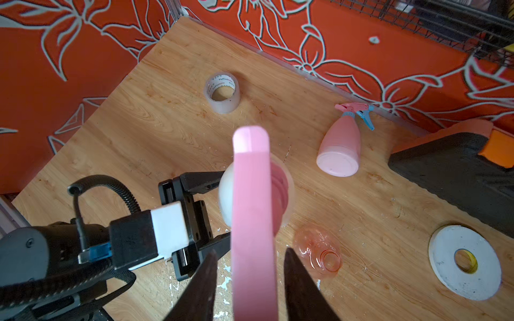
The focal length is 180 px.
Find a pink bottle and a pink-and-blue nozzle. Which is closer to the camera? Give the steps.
Pink bottle: at (339, 144), depth ≈ 36.1 cm
Pink-and-blue nozzle: at (358, 111), depth ≈ 45.2 cm
Compare the depths: 36.1 < 45.2
Closer: pink bottle
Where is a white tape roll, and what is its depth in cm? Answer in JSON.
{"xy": [464, 262], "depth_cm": 35.9}
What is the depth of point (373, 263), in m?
0.373
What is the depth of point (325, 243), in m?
0.390
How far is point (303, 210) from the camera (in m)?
0.413
